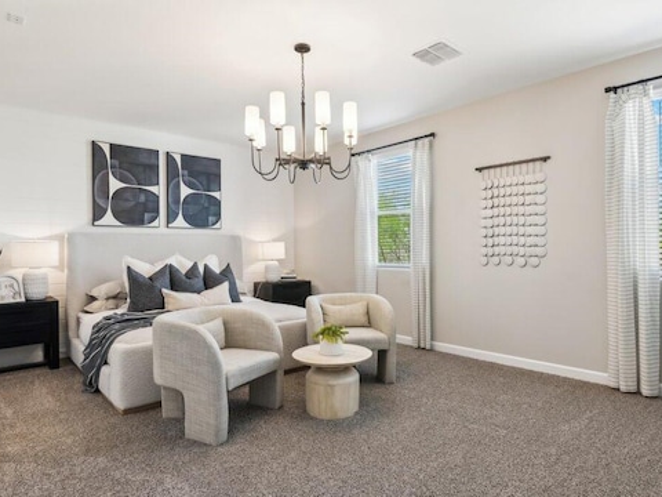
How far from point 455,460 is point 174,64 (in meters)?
3.45

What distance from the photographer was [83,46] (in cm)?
326

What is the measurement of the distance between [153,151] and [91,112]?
81cm

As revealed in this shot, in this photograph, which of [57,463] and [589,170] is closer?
[57,463]

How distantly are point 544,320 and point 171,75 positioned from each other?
3906mm

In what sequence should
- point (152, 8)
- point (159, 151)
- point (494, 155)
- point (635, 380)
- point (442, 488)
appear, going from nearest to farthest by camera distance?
point (442, 488) < point (152, 8) < point (635, 380) < point (494, 155) < point (159, 151)

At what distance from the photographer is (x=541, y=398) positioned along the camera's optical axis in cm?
327

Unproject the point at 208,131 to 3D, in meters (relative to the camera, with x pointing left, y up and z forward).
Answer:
(1.49, 1.43, 5.50)

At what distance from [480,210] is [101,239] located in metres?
4.06

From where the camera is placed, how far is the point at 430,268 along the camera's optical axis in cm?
490

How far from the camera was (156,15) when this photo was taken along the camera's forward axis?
112 inches

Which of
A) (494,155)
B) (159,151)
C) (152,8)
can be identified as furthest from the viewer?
(159,151)

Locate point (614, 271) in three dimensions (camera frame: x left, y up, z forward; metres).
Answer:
(-2.22, -0.18, 3.38)

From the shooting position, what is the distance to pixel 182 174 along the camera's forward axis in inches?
223

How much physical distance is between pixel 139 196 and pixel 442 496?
4656 mm

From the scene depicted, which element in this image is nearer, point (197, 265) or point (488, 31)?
point (488, 31)

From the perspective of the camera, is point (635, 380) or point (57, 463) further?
point (635, 380)

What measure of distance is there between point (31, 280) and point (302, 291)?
121 inches

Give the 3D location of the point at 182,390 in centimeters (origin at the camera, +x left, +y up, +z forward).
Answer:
(90, -87, 275)

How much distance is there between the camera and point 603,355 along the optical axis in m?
3.56

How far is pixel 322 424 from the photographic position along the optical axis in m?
2.88

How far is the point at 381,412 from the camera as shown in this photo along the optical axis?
306cm

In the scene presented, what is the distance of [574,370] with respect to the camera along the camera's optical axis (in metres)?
3.73
